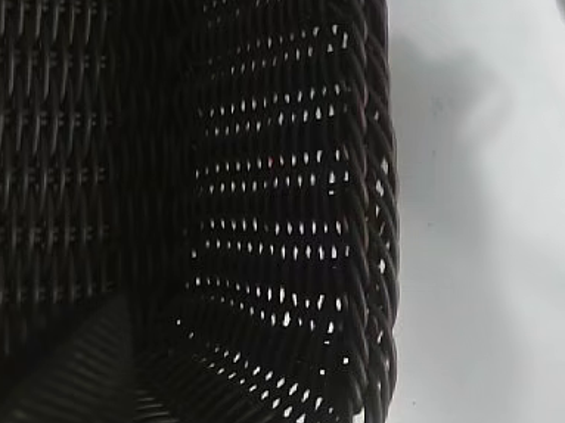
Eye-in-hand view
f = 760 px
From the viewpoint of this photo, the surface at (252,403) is 274 mm away.
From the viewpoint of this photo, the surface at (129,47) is 338 mm away.
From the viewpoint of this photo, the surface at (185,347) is 328 mm away.
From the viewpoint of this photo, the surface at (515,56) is 531 mm away.
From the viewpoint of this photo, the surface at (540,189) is 517 mm away.
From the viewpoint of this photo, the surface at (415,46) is 484 mm away.
